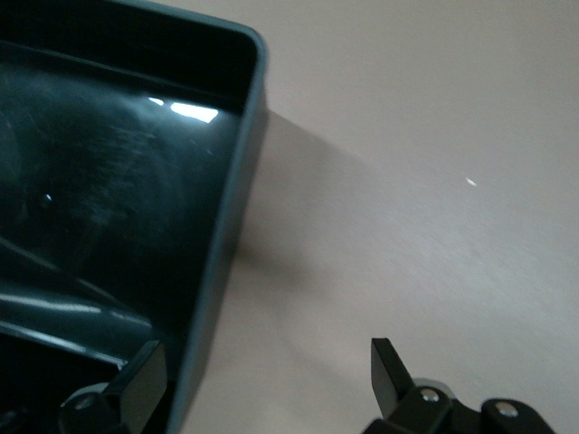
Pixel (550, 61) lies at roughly 0.25 metres from the camera.
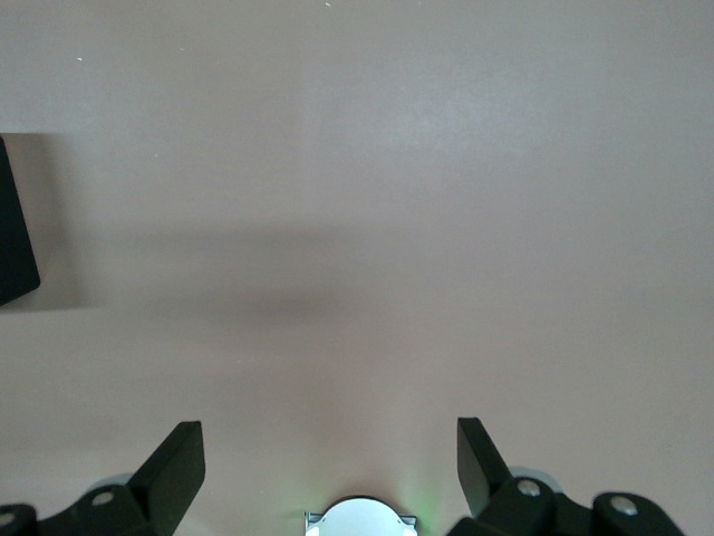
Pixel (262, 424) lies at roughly 0.70 metres from the camera.
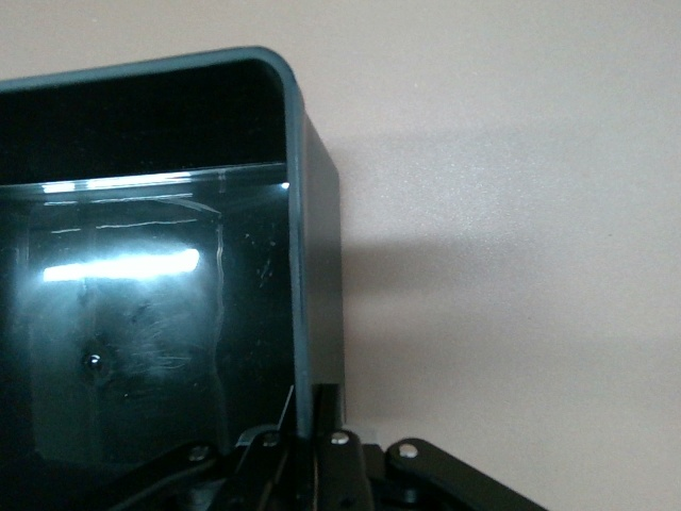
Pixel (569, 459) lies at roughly 0.24 metres from the camera.
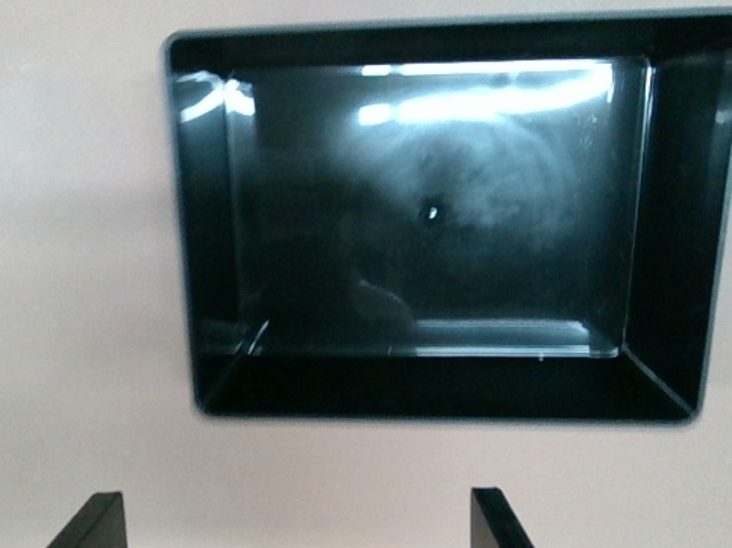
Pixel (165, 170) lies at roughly 0.45 metres from the camera.
